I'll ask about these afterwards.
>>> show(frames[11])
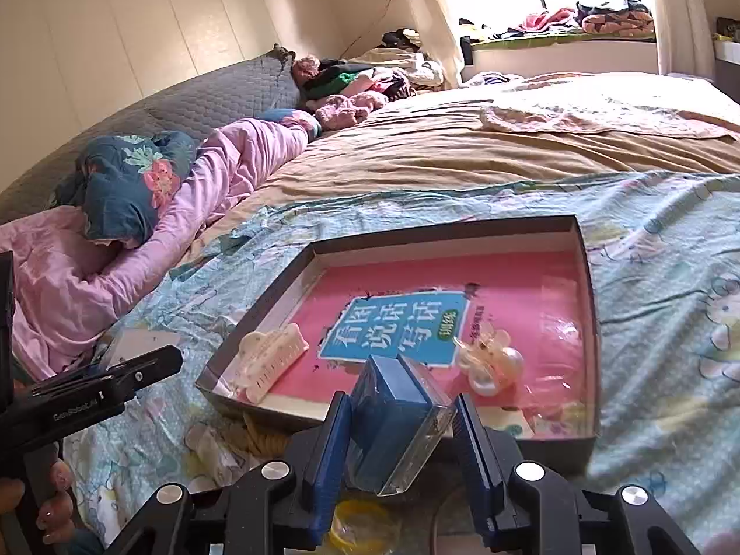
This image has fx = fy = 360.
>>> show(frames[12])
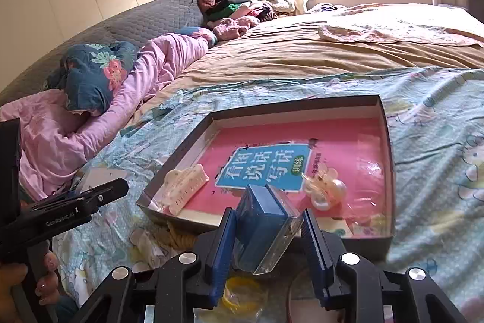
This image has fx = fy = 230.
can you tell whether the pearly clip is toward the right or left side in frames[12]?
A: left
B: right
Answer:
B
